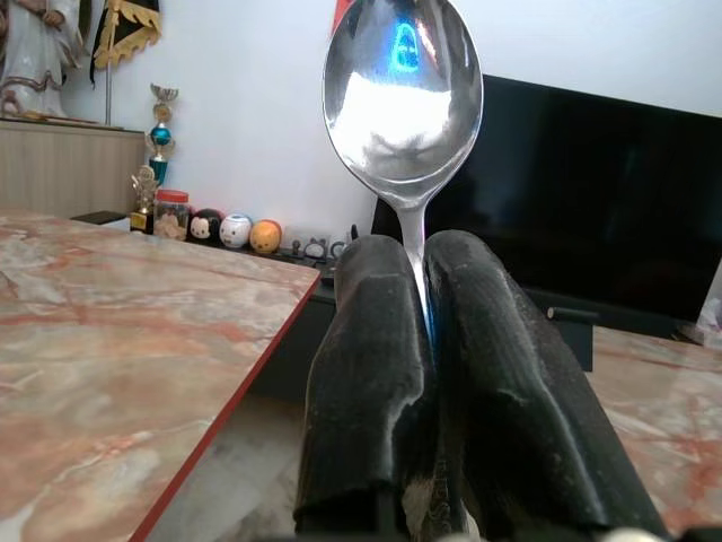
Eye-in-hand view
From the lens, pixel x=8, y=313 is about 49.5cm away.
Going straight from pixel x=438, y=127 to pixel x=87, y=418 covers 36.6cm.
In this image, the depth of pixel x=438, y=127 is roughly 11.1cm.
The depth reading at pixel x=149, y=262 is 77.2cm.
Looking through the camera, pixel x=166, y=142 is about 152.2cm away.
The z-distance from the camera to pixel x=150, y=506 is 28.2cm.
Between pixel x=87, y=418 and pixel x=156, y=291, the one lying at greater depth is pixel x=156, y=291.
